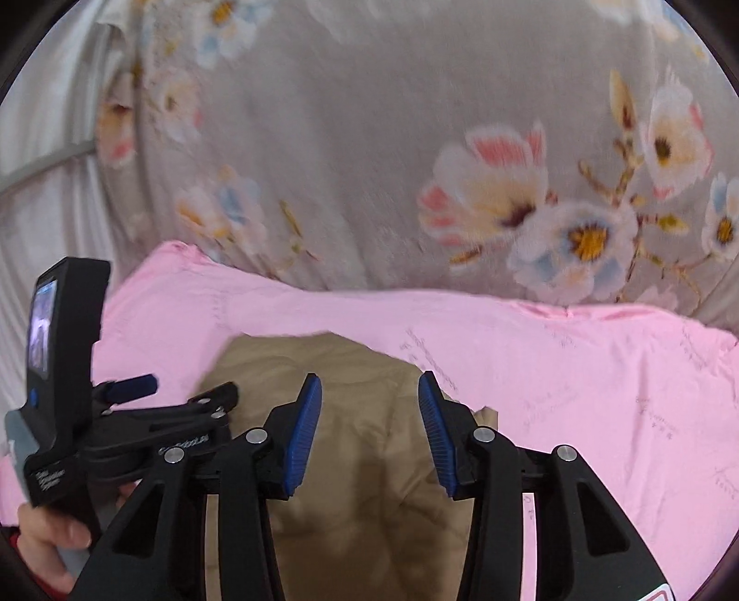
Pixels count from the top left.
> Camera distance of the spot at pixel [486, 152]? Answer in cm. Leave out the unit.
28.1
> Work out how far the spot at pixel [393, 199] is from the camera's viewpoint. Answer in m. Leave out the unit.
0.365
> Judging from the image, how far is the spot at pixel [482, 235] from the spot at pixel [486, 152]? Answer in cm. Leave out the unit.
11.9
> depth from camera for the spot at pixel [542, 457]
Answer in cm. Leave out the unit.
7.0
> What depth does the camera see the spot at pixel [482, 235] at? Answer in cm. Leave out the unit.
36.5
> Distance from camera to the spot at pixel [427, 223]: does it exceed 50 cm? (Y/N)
N
